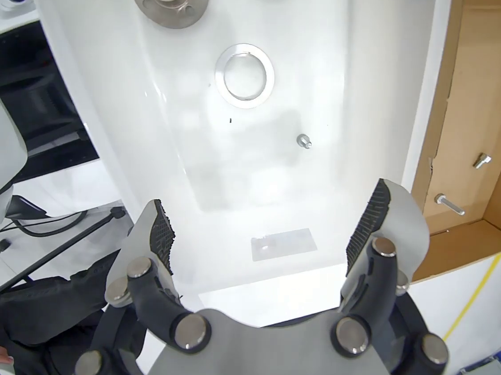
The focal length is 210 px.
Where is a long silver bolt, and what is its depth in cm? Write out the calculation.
Location: (449, 204)
Edge pixels: (436, 195), (461, 215)
Span in the image = √((461 - 436)² + (215 - 195)²) = 32 px
True span ≈ 4.0 cm
Depth = focal length · true span / span in the image = 210 · 4.0 / 32 = 26.2 cm
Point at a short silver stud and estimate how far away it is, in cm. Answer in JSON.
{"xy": [304, 140], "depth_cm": 21.6}
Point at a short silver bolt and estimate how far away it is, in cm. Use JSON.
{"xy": [482, 159], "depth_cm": 26.9}
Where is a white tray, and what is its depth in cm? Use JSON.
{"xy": [355, 72], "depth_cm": 19.8}
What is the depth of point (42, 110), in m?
0.485
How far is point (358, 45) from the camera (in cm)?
18.6
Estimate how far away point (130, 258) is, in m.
0.085
